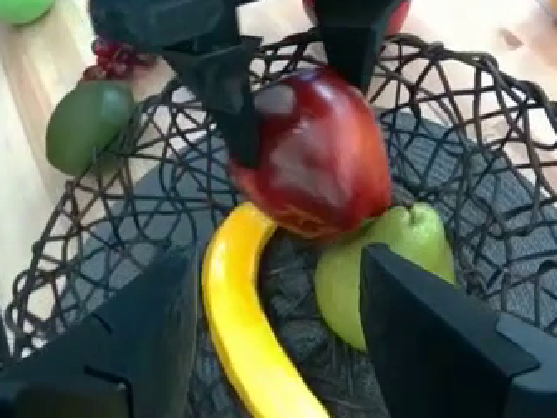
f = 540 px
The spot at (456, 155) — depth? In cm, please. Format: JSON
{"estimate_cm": 36.8}
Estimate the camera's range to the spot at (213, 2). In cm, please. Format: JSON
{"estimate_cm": 19.8}
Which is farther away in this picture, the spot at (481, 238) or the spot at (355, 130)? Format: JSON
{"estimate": "spot at (481, 238)"}
